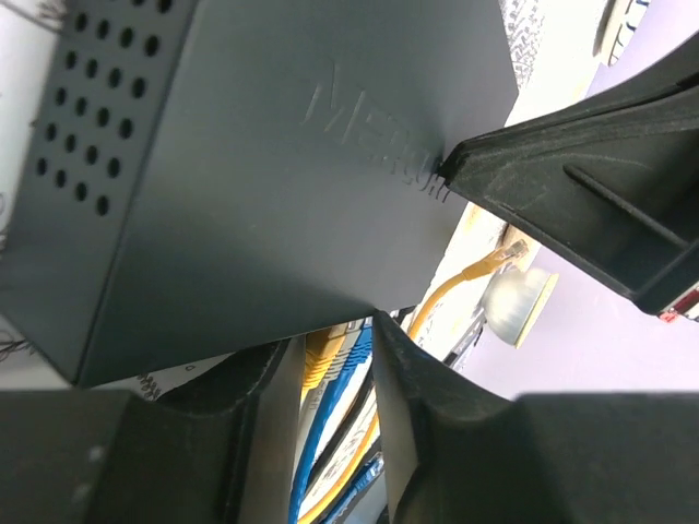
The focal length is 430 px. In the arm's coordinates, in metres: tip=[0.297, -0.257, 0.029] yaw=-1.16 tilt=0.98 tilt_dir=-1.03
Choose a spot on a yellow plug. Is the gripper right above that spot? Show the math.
Yellow plug: at (322, 358)
Where the gripper would land: (336, 317)
Gap right in the image ~ -0.014 m
Gap up in the image ~ -0.005 m
Image right, in the arm's axes = (cos(yaw), sin(yaw)) = (cos(-1.16), sin(-1.16)) = (0.399, -0.917)
Image up, in the arm's axes = (-sin(yaw), cos(yaw)) = (0.917, 0.399)
Move = gap right * image right + gap up * image up = -0.014 * (0.399, -0.917) + (-0.005) * (0.917, 0.399) = (-0.010, 0.011) m
Goal = tip + move = (0.297, -0.257) + (-0.010, 0.011) = (0.287, -0.246) m
Length of the move = sqrt((-0.010)**2 + 0.011**2) = 0.015 m
Lined up (within 0.02 m)? 0.015 < 0.02, so yes
